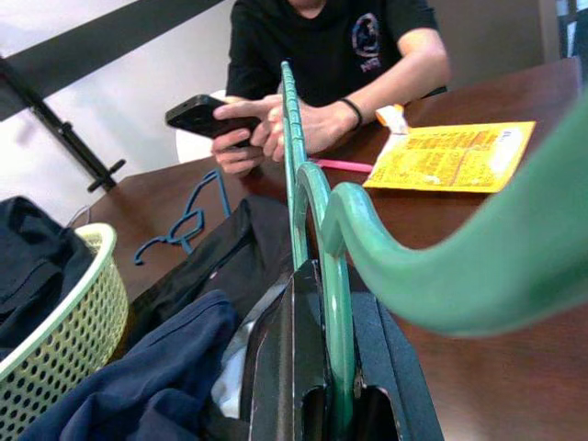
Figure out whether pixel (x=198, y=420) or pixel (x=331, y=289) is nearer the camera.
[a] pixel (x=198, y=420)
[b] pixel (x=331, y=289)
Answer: [b]
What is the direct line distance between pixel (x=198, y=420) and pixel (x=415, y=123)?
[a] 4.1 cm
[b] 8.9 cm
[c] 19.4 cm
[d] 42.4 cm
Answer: [d]
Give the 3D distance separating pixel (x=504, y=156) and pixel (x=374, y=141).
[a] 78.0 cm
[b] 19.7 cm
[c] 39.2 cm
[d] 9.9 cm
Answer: [b]
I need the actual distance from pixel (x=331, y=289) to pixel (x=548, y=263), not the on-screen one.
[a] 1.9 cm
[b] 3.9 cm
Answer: [b]
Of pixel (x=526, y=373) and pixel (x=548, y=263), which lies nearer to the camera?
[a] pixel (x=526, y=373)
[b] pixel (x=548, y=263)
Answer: [b]
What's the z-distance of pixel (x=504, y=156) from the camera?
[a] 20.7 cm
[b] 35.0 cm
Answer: [b]
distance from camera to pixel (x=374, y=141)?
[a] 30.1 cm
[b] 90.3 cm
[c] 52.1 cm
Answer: [c]
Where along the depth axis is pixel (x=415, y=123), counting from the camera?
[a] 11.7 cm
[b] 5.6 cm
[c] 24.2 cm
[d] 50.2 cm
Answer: [d]
